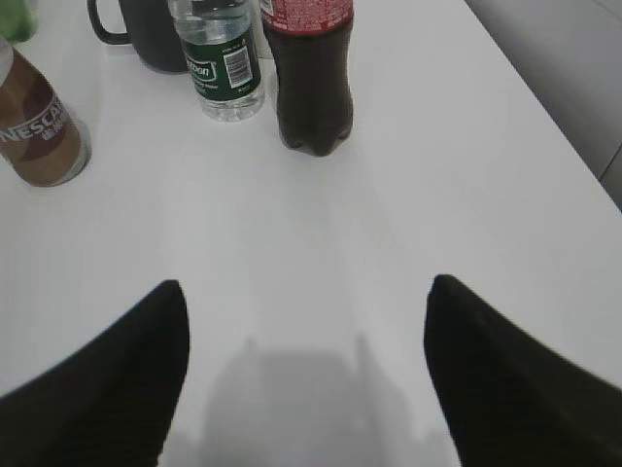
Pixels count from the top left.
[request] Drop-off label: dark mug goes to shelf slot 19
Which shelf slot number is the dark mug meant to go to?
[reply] The dark mug is meant to go to shelf slot 19.
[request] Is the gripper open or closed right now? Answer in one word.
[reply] Open
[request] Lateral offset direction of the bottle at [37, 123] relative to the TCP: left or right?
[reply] Left.
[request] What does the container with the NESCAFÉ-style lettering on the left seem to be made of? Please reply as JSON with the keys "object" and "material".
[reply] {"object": "container with NESCAFÉ-style lettering", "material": "glass or clear plastic"}
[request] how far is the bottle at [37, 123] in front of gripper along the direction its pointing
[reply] Around 223 mm.
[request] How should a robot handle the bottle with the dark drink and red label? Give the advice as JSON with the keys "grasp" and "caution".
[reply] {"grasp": "hold it around the body and keep it upright", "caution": "avoid squeezing hard or shaking it, since the drink may be fizzy"}
